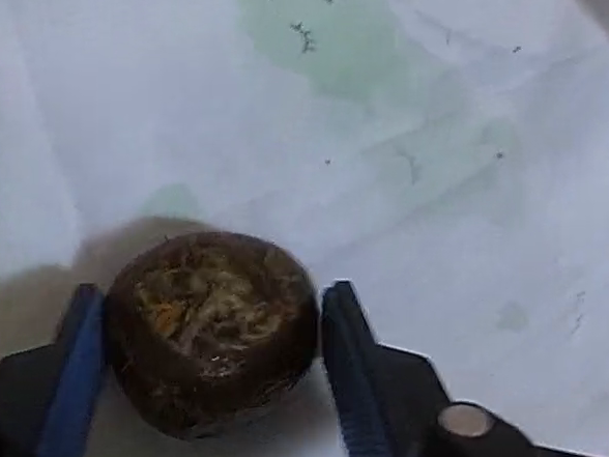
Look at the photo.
Please work out how wide the dark brown wrinkled round fruit is. (in centimeters) 3.9
In this picture, how far from the camera is the dark brown wrinkled round fruit, in centimeters? 10.7
